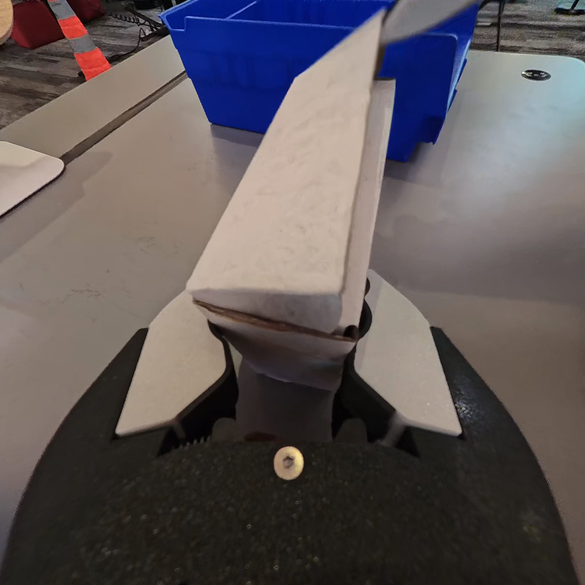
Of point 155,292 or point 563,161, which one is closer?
point 155,292

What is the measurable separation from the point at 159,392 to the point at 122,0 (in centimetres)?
568.4

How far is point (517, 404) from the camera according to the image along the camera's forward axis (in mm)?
146

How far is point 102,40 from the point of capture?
8.677 ft

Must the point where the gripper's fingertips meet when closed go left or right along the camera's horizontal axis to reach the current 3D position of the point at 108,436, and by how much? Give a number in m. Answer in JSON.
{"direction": "left", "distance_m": 0.042}

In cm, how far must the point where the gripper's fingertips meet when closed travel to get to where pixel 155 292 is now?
12.7

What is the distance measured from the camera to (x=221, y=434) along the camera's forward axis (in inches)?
2.23

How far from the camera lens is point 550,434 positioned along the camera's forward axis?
13.8cm

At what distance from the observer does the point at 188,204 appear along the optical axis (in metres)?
0.255

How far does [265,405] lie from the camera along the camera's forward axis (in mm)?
154

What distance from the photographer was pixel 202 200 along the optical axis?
25.6cm

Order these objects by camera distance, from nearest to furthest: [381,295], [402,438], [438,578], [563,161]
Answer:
[438,578]
[402,438]
[381,295]
[563,161]

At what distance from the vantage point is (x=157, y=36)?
2.570 m

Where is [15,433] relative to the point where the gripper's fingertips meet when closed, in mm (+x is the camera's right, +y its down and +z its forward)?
(-173, 99, 12)

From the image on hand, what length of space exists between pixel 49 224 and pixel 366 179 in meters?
0.322

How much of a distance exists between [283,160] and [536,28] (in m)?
3.636

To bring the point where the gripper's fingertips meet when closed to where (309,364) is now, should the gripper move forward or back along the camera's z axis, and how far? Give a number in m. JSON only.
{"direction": "back", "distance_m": 0.053}

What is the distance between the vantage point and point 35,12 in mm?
2567

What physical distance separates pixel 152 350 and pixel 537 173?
36.1cm

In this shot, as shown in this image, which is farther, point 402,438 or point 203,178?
point 203,178

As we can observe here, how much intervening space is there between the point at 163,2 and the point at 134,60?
3.138 m

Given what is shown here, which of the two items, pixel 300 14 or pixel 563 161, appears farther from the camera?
pixel 300 14

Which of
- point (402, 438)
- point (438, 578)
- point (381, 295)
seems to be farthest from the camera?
point (381, 295)

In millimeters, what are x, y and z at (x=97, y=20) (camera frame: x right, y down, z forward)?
(-2406, -3348, 3026)

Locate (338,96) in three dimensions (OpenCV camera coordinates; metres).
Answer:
(0.019, -0.081, 0.101)

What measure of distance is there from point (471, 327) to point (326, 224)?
0.160 metres

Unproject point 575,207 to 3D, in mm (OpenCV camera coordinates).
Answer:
(253, -76, 219)
